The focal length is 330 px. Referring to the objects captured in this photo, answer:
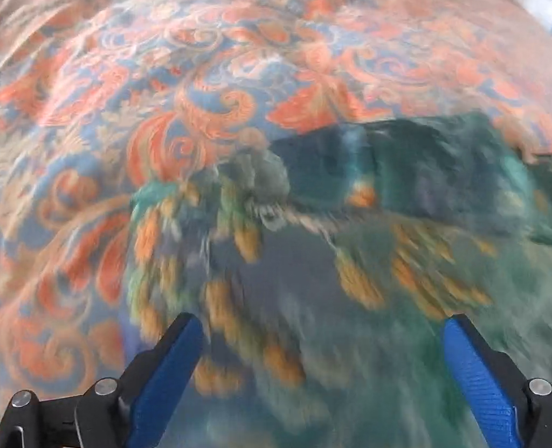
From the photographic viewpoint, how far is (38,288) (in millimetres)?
136

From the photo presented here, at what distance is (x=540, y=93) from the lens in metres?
0.324

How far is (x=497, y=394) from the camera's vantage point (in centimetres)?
5.8

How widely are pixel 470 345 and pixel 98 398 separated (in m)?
0.100

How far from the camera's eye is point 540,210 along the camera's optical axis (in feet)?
0.613

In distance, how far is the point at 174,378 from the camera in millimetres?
83

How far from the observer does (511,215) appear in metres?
0.181

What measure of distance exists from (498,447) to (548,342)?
0.428ft

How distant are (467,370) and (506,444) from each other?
3.1 centimetres

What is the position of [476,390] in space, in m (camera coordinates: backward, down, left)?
(-0.069, 0.045, -0.052)

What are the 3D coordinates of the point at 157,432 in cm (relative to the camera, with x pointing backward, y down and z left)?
(-6.6, 5.0, 3.1)

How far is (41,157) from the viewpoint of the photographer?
0.166 metres

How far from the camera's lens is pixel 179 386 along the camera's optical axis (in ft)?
0.277

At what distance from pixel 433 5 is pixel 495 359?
2.014 ft

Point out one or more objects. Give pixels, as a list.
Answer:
- blurred jacket (377, 302)
